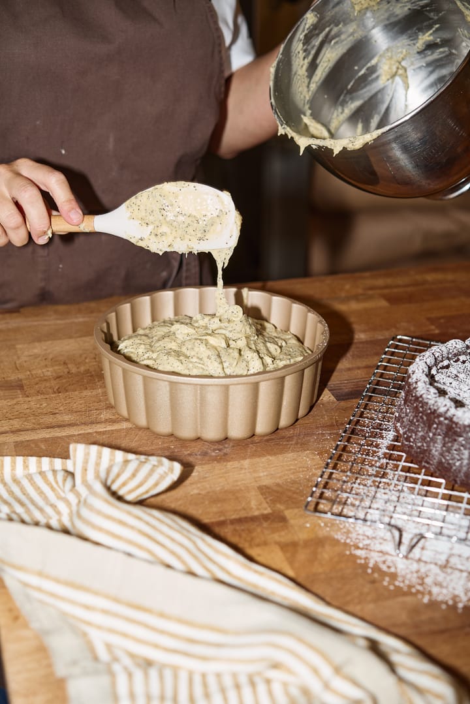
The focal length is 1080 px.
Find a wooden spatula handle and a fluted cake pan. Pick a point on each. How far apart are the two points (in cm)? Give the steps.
Wooden spatula handle: at (72, 228), depth ≈ 106.9 cm
Fluted cake pan: at (206, 392), depth ≈ 100.1 cm
Offset in the image plane ≈ 21.0 cm
Depth offset = 106.9 − 100.1 = 6.8 cm
Distance = √(offset in the image plane² + depth offset²) = √(21.0² + 6.8²) = 22.1 cm
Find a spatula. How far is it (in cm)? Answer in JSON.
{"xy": [168, 219], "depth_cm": 109.1}
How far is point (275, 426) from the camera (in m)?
1.044
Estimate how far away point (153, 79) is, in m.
1.271
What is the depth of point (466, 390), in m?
0.988
